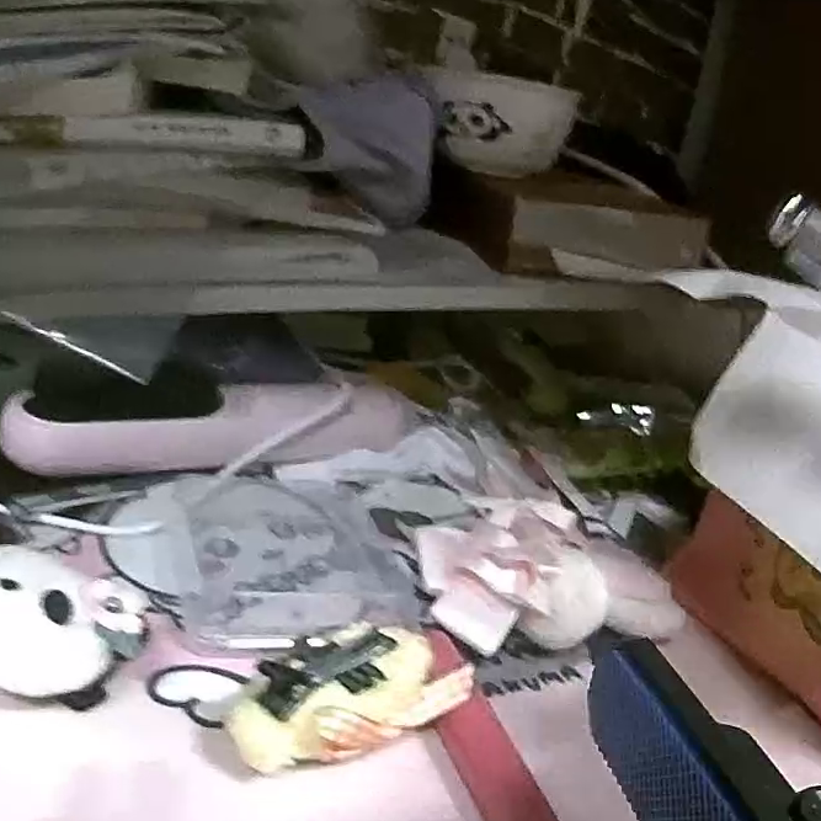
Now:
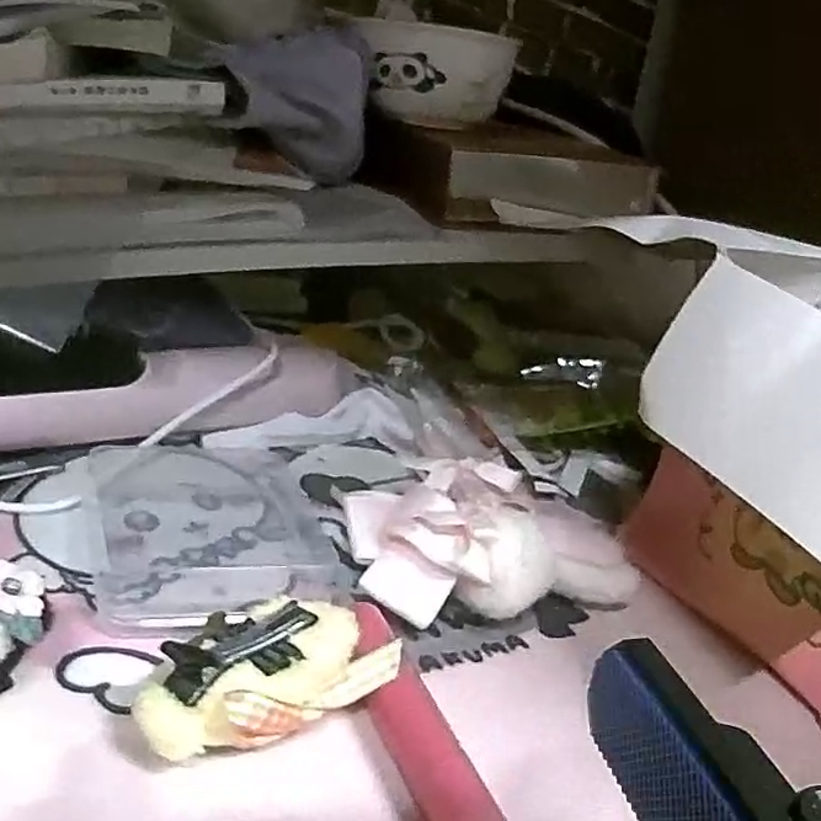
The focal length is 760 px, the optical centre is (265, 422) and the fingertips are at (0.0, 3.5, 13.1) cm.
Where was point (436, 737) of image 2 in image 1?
[502, 755]
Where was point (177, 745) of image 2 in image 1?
[268, 757]
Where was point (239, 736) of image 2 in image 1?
[325, 750]
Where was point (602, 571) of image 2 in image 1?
[650, 607]
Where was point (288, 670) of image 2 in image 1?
[371, 690]
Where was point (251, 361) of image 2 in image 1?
[322, 397]
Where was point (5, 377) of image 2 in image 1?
[91, 403]
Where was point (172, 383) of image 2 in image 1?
[248, 416]
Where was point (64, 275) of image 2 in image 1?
[146, 306]
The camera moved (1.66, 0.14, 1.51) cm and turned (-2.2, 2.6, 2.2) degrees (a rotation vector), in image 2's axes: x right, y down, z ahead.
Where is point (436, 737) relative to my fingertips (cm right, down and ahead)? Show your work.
Same point in image 1: (502, 755)
Lens distortion: too large to triangulate
Depth by eye: about 17.9 cm
Right of the camera: about 4.4 cm
Down from the camera: about 8.1 cm
Offset = (right, down, depth) - fingertips = (4.4, 8.1, 17.9) - (0.0, 3.5, 13.1) = (4.4, 4.6, 4.8) cm
Between the fingers? no
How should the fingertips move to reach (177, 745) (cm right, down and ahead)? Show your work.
Same point in image 1: (268, 757)
Lens distortion: too large to triangulate
Depth by eye: about 16.8 cm
Right of the camera: about -2.1 cm
Down from the camera: about 7.7 cm
Offset = (right, down, depth) - fingertips = (-2.1, 7.7, 16.8) - (0.0, 3.5, 13.1) = (-2.1, 4.2, 3.7) cm
Between the fingers? no
